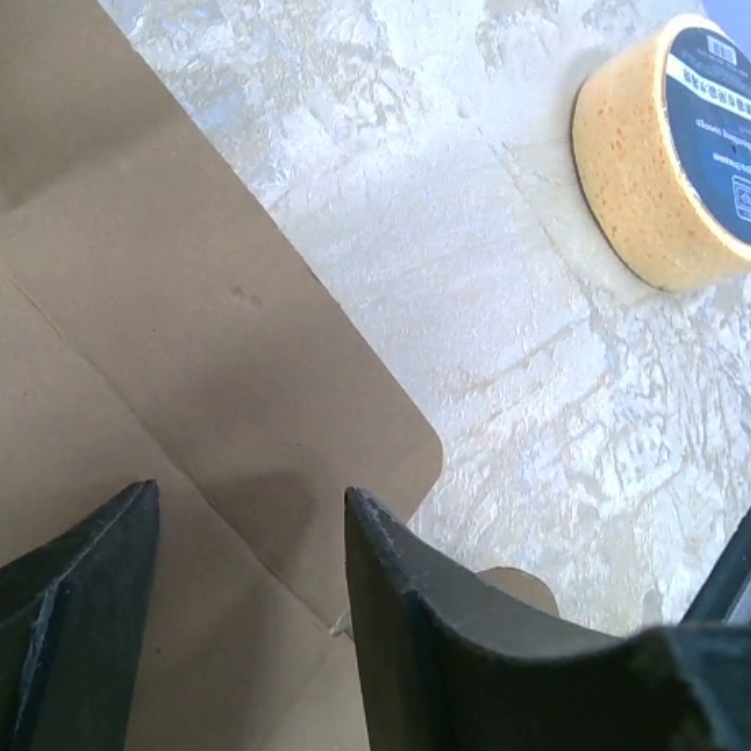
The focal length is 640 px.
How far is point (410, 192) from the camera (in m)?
0.217
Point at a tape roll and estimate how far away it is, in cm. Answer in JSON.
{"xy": [684, 154], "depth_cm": 23.6}
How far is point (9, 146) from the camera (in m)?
0.149
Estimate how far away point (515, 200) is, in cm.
24.3
